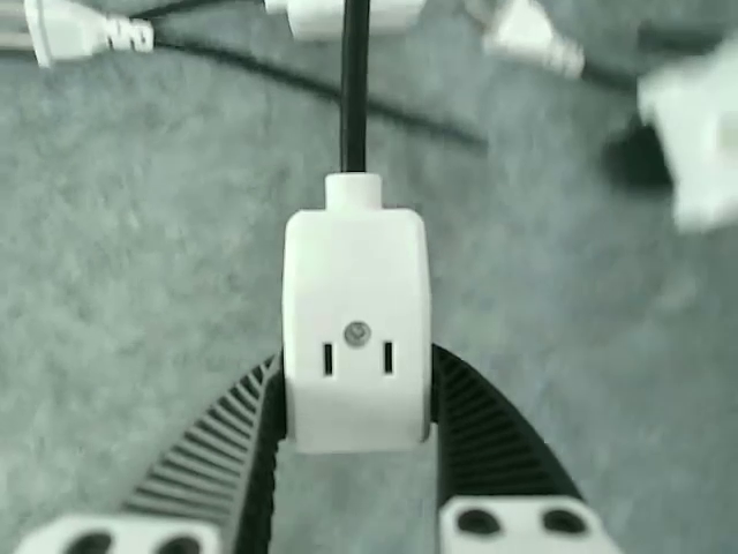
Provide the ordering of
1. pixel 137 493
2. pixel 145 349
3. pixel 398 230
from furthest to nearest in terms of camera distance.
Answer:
pixel 145 349 → pixel 398 230 → pixel 137 493

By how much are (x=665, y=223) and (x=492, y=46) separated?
9.6cm

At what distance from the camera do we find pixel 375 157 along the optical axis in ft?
0.639

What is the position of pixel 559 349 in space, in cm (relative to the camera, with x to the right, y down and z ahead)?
(7.2, 2.7, 19.5)

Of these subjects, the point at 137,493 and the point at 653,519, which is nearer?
the point at 137,493

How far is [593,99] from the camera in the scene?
0.206 meters

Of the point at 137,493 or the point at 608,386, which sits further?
the point at 608,386

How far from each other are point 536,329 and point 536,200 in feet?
0.162

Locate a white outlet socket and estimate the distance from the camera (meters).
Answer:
(355, 335), 0.107 meters

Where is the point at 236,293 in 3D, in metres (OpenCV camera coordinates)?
(-0.047, 0.006, 0.186)

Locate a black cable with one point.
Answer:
[354,94]

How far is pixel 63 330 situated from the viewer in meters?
0.181

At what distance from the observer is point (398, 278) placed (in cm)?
10.7

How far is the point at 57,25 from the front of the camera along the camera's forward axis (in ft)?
0.560

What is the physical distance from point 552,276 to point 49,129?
19.2cm

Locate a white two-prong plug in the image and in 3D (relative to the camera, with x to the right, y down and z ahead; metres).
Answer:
[73,32], at (-0.099, -0.082, 0.175)

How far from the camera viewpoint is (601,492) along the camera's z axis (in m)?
0.191

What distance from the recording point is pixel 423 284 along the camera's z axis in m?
0.108

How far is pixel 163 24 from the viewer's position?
0.194 m
